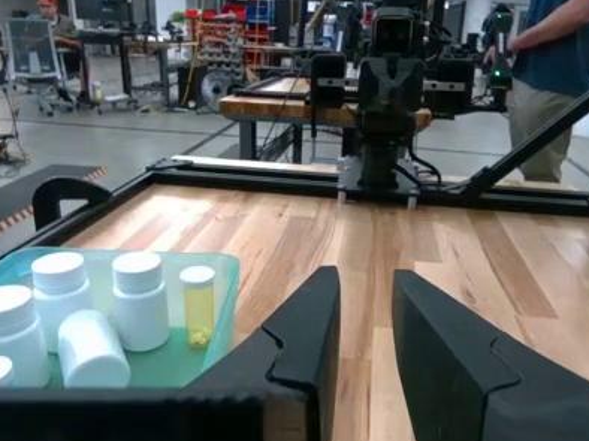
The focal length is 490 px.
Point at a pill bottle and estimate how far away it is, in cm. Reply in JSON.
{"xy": [198, 275], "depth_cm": 37.8}
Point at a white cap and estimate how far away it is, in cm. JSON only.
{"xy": [59, 272], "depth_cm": 35.5}
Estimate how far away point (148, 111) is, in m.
5.610
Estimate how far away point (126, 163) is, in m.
3.873
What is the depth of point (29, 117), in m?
5.160
